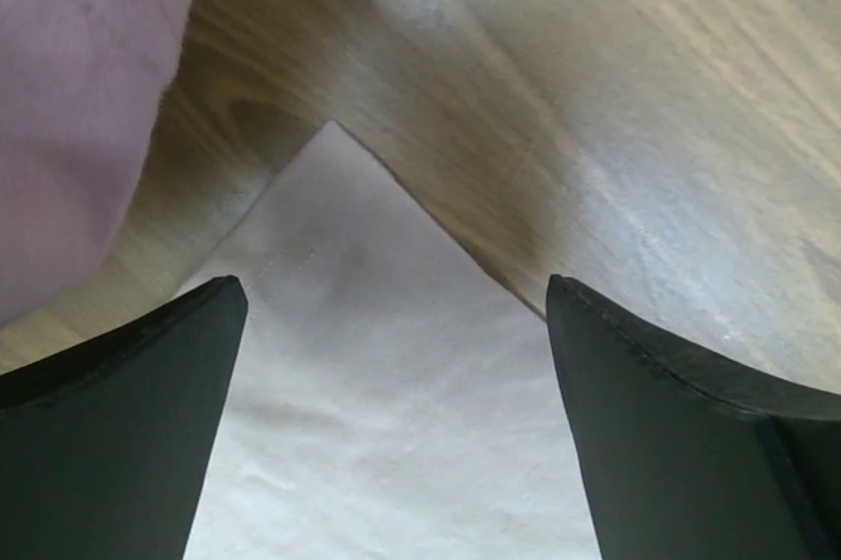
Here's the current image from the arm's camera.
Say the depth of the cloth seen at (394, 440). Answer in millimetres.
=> 178 mm
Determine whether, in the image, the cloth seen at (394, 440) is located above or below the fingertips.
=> below
